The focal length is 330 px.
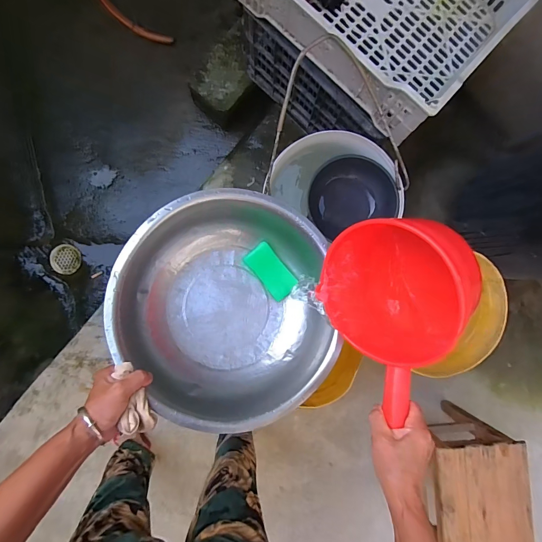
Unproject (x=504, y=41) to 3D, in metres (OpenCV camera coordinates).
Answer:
(0.653, -0.640, 0.909)

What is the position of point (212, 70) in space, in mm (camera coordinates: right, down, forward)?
(-191, -656, 1068)

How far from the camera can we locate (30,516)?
33.0 centimetres

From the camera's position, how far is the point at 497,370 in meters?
1.128

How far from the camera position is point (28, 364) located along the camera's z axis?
1265 mm

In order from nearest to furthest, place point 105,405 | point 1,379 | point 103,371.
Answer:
point 105,405 → point 103,371 → point 1,379

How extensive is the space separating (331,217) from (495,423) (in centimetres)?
97.3

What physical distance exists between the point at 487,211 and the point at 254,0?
0.776 meters

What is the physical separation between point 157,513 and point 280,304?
93.5 cm

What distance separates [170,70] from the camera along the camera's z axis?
118.5 cm

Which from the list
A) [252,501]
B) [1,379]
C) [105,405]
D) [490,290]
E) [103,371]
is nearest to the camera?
[105,405]

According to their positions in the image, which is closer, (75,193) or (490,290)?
(490,290)

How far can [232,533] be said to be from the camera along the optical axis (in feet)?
1.604

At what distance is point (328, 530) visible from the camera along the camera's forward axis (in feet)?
3.567

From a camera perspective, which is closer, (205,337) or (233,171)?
(205,337)

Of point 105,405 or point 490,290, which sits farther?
point 490,290

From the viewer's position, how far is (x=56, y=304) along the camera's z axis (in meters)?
1.268

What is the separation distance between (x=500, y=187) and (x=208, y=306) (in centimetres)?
77.9

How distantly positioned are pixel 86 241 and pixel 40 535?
1006 mm

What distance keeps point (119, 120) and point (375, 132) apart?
0.938 m

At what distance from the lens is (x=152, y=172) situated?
125.0cm

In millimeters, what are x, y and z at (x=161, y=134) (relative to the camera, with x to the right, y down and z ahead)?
(-414, -515, 1227)

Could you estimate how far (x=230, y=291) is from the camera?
0.609 metres
